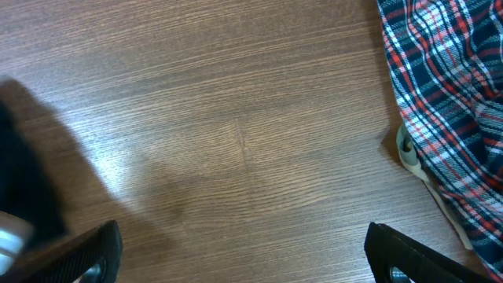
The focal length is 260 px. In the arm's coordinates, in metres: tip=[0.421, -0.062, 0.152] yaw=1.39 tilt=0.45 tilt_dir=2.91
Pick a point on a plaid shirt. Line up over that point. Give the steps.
Plaid shirt: at (442, 34)
Spot straight below the gripper: (245, 179)
Gap right in the picture ~ 0.189 m
Gap up in the picture ~ 0.142 m
Picture right, in the arm's axes = (cos(yaw), sin(yaw)) = (cos(1.39), sin(1.39)) = (0.180, 0.984)
Picture up, in the arm's axes = (-sin(yaw), cos(yaw)) = (-0.984, 0.180)
Move = gap right * picture right + gap up * picture up = 0.189 * (0.180, 0.984) + 0.142 * (-0.984, 0.180) = (-0.106, 0.212) m
Target = tip + move = (0.421, -0.062) + (-0.106, 0.212) = (0.315, 0.150) m
Distance to move = sqrt((-0.106)**2 + 0.212**2) = 0.237 m
Lined up before the move (within 0.02 m)? 0.237 >= 0.02, so no
